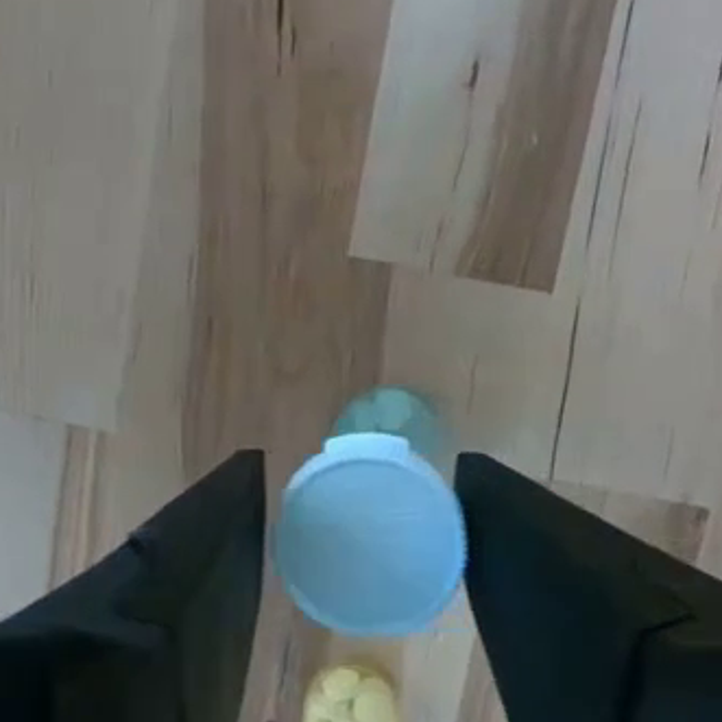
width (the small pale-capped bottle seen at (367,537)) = 2.5 cm
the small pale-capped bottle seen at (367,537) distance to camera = 9.3 cm
